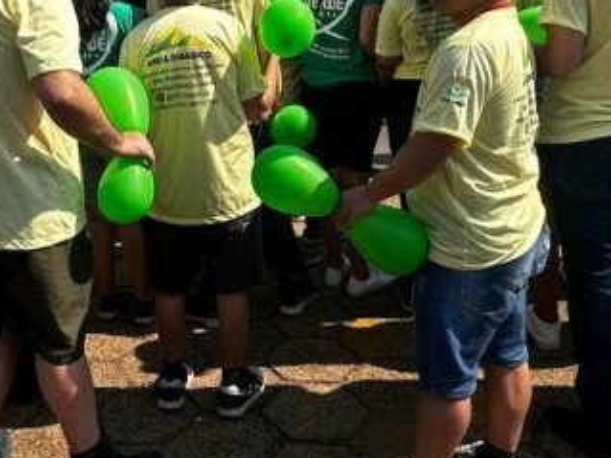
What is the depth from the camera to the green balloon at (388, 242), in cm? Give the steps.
Edge pixels: (364, 214), (419, 270)
Actual size parallel to the image plane: about 23.2 cm
Apparent size = sqrt((419 - 364)^2 + (270 - 214)^2) = 78 px
Focal length: about 940 px
Distance = focal length * actual size / apparent size = 940 * 23.2 / 78 = 279.6 cm
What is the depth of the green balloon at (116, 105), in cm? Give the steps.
Edge pixels: (107, 66), (145, 136)
Actual size parallel to the image plane: about 26.0 cm
Apparent size = sqrt((145 - 107)^2 + (136 - 66)^2) = 80 px
Distance = focal length * actual size / apparent size = 940 * 26.0 / 80 = 305.5 cm
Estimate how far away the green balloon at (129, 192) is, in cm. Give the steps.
Edge pixels: (125, 159), (125, 226)
Actual size parallel to the image plane: about 21.4 cm
Apparent size = 226 - 159 = 67 px
Distance = focal length * actual size / apparent size = 940 * 21.4 / 67 = 300.2 cm
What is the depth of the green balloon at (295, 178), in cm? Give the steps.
Edge pixels: (253, 183), (336, 184)
Actual size parallel to the image plane: about 27.5 cm
Apparent size = sqrt((336 - 253)^2 + (184 - 183)^2) = 83 px
Distance = focal length * actual size / apparent size = 940 * 27.5 / 83 = 311.4 cm
